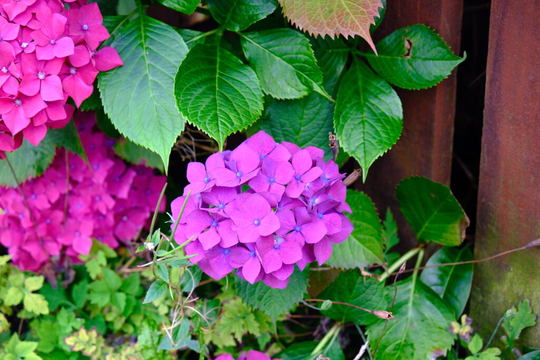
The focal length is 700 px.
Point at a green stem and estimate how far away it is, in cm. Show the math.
Location: (157, 209)
Edges: (150, 235), (165, 182)
Span in pixels = √((165 - 150)² + (235 - 182)²) = 55 px
True span ≈ 4.1 cm
Distance = focal length · true span / span in pixels = 700 · 4.1 / 55 = 52.2 cm
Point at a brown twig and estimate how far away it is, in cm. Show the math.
Location: (373, 312)
Edges: (304, 300), (394, 317)
Span in pixels = √((394 - 304)² + (317 - 300)²) = 92 px
True span ≈ 7.4 cm
Distance = focal length · true span / span in pixels = 700 · 7.4 / 92 = 56.3 cm
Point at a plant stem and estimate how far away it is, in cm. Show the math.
Location: (399, 263)
Edges: (378, 280), (421, 246)
Span in pixels = √((421 - 378)² + (280 - 246)²) = 55 px
True span ≈ 5.4 cm
Distance = focal length · true span / span in pixels = 700 · 5.4 / 55 = 68.7 cm
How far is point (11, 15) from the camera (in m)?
0.56
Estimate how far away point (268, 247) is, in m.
0.52
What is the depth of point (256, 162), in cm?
53.4
